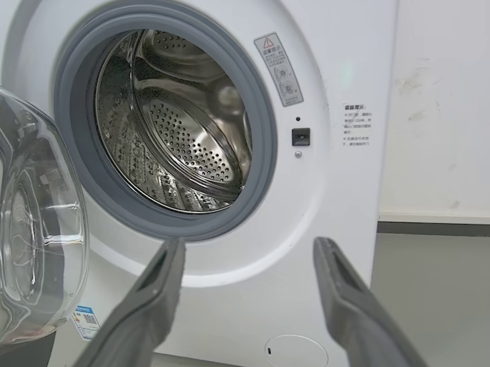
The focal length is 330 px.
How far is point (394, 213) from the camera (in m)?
1.015
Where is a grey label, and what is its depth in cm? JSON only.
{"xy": [279, 69], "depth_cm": 38.0}
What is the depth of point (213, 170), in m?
0.885
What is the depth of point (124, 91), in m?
0.793
